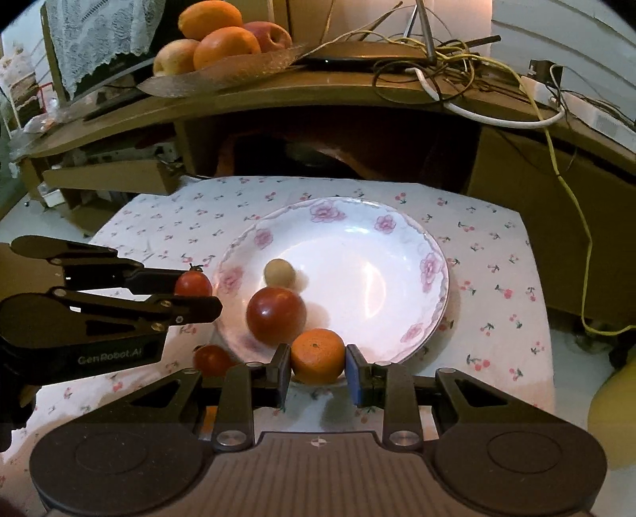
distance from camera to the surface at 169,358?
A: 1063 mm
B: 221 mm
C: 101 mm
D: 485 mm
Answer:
B: 221 mm
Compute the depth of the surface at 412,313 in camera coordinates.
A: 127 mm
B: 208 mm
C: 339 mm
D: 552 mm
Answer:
B: 208 mm
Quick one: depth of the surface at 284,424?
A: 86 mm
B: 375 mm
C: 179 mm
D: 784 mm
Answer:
C: 179 mm
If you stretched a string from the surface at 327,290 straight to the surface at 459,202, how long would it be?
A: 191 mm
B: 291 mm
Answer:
A: 191 mm
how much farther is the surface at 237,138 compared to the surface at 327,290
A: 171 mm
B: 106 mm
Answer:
A: 171 mm
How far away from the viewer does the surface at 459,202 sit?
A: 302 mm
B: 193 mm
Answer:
A: 302 mm
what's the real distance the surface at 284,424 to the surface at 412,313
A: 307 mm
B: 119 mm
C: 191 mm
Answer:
B: 119 mm
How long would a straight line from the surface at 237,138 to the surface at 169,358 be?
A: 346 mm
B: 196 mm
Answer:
A: 346 mm
